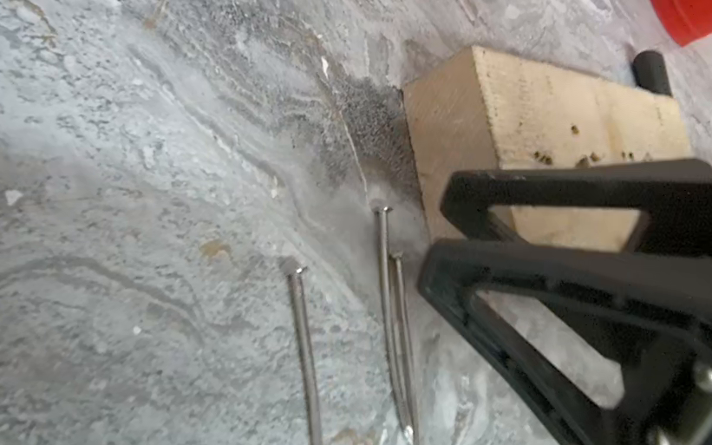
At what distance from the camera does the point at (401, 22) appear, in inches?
approx. 9.7in
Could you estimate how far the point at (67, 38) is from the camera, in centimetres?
approx. 15.5cm
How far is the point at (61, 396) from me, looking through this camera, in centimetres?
approx. 14.0cm
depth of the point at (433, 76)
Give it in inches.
approx. 8.8in
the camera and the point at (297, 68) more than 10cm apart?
yep
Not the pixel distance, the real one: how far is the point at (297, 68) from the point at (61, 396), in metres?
approx. 0.117m
